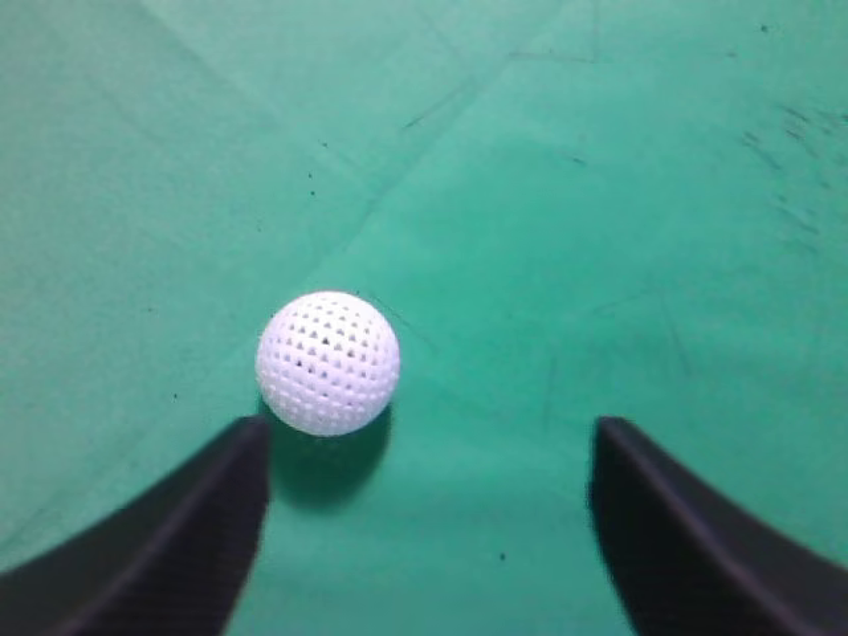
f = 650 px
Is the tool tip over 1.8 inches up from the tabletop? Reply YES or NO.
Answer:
YES
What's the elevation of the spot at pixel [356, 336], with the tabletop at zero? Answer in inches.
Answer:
1.5 inches
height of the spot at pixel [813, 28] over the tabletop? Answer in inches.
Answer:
0.0 inches
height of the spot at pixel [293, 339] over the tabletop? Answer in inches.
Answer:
1.5 inches
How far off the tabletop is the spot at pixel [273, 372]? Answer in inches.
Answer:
1.3 inches
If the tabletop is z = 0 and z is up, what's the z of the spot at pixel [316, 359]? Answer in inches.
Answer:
1.6 inches
